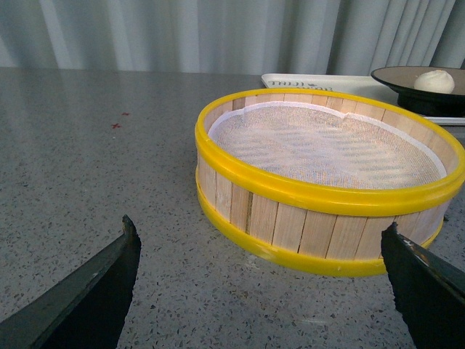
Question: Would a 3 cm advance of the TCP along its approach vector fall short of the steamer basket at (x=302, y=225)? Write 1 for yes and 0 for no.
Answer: 1

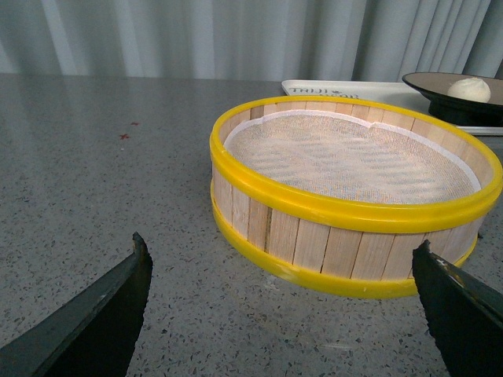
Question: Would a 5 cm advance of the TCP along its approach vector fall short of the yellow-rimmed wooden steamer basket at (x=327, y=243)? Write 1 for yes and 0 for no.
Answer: 1

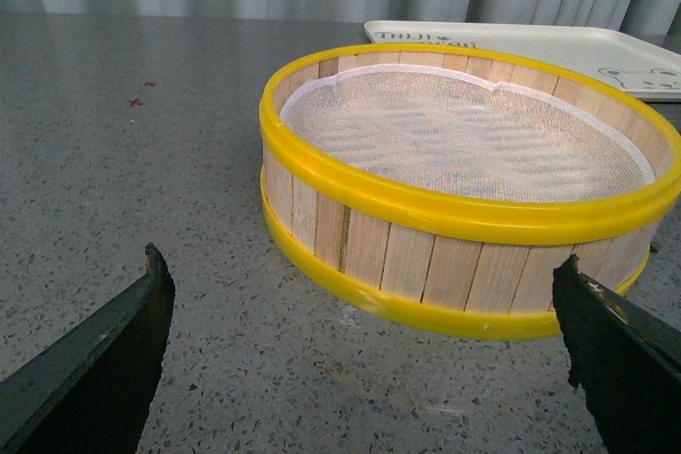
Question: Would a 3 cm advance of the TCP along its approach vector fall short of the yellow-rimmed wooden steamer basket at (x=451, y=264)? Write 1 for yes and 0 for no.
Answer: 1

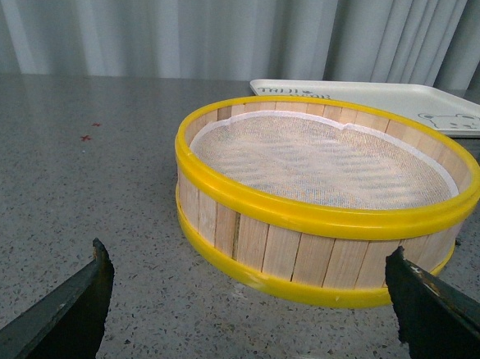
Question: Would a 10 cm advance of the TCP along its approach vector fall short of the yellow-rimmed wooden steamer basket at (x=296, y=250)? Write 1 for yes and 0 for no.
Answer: 0

